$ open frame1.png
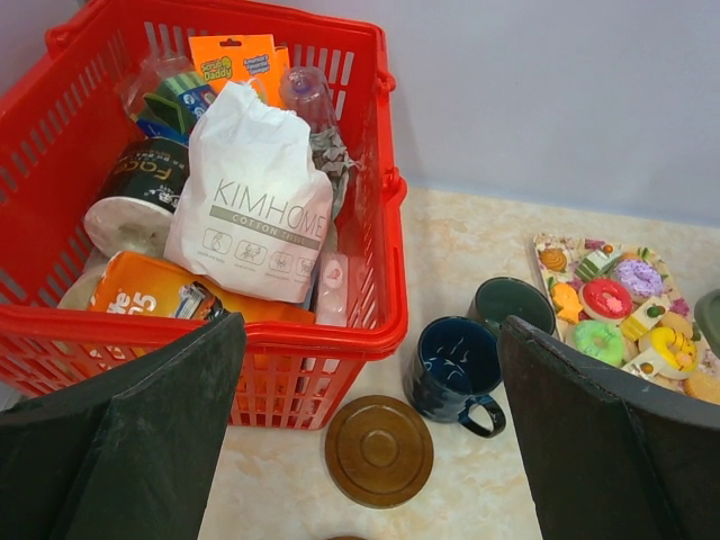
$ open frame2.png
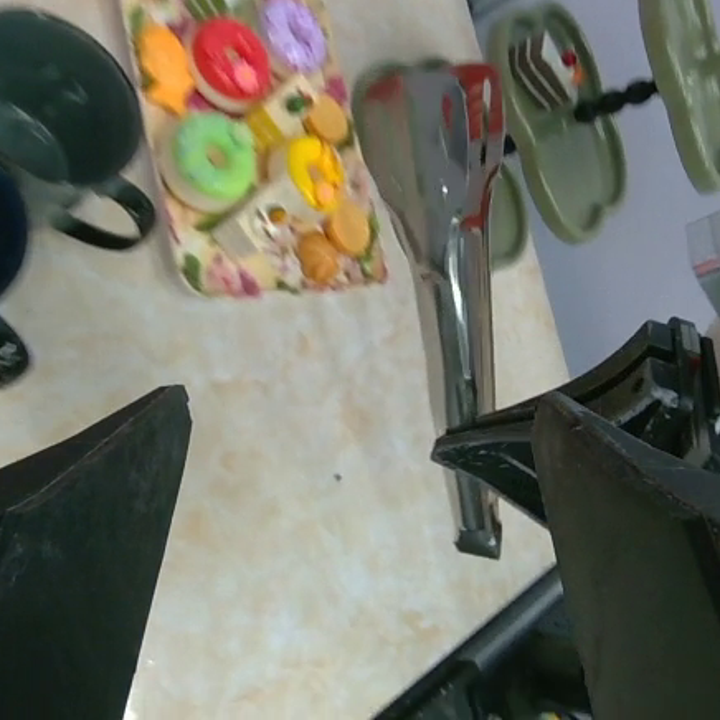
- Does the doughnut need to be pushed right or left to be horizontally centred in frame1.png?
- Left.
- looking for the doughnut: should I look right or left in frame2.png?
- Left.
